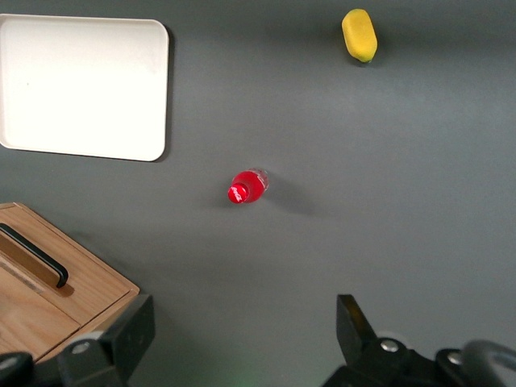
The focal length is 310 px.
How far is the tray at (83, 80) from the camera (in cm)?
61.8
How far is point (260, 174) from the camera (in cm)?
55.2
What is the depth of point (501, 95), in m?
0.54
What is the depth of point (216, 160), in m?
0.62
